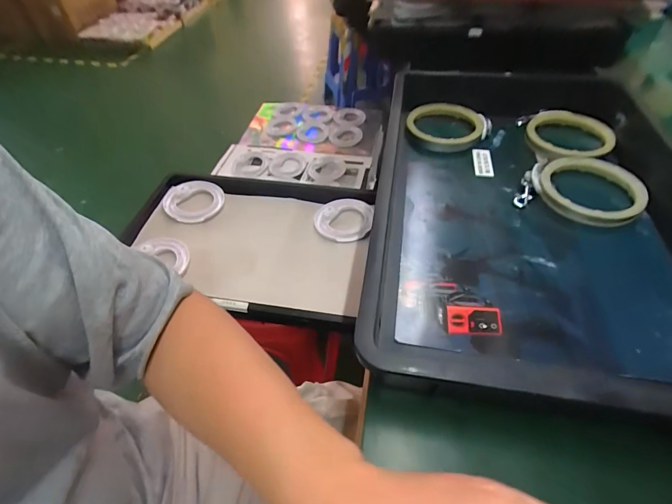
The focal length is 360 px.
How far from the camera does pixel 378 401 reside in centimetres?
35.3

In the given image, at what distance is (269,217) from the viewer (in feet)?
2.71

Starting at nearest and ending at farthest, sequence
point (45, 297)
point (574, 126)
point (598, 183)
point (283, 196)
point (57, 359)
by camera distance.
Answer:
point (45, 297) → point (57, 359) → point (598, 183) → point (574, 126) → point (283, 196)

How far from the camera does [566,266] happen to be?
416mm

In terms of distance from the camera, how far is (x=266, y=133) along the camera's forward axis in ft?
4.70

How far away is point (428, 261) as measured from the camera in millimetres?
425

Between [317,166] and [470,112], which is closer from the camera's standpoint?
[470,112]

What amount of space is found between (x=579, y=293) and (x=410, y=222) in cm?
20.6

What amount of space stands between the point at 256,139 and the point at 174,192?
2.557 ft

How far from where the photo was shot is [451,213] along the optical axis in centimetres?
48.2

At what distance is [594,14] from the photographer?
0.62 metres

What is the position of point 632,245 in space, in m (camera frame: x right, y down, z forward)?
(0.359, -0.008, 0.432)

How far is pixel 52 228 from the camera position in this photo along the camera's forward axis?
0.712 ft

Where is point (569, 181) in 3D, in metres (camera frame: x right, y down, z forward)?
(0.330, -0.099, 0.504)

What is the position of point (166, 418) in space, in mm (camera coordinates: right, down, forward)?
(-211, 207, 444)

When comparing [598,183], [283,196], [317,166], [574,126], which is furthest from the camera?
[317,166]

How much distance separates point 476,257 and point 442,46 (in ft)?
1.82

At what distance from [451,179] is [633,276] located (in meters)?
0.25

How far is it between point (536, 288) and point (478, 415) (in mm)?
163

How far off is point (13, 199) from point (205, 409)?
0.18m

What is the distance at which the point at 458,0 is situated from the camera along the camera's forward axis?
65.3 centimetres

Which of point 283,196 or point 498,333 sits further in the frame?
point 283,196
